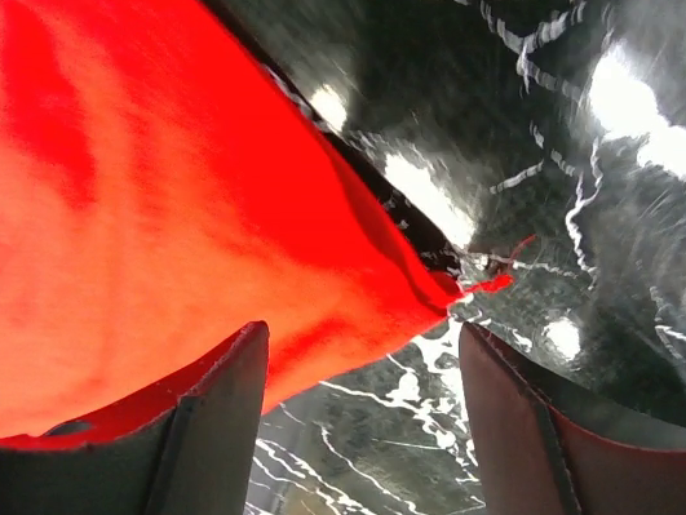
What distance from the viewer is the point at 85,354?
0.218 meters

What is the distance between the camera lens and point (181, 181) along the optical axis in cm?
15.9

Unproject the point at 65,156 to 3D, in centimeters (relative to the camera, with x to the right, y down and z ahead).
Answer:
(-8.7, -3.2, 16.3)

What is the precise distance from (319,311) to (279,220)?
37mm

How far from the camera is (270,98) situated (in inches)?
5.46

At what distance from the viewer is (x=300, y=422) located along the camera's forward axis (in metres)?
0.237

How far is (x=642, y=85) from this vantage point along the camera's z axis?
4.53 inches

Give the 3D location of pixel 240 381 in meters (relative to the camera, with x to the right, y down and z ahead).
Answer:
(-0.023, 0.029, 0.117)

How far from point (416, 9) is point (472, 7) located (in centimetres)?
1.3

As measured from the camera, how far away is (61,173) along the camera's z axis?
167 mm

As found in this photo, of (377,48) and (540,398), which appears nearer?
(540,398)

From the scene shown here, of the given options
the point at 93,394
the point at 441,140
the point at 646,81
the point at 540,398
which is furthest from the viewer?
the point at 93,394

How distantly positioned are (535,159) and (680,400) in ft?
0.359

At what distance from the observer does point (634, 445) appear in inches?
2.37

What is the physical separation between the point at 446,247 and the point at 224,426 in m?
0.086

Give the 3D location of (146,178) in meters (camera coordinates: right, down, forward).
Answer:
(-0.061, -0.025, 0.161)

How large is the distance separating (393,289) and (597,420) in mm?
94

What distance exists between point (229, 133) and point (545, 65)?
0.086 metres

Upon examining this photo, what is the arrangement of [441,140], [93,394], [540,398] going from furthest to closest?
[93,394], [441,140], [540,398]

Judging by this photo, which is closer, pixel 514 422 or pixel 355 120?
pixel 514 422

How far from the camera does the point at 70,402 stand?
9.57 inches

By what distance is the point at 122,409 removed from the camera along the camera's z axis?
8.6 centimetres

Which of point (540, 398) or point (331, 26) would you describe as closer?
point (540, 398)
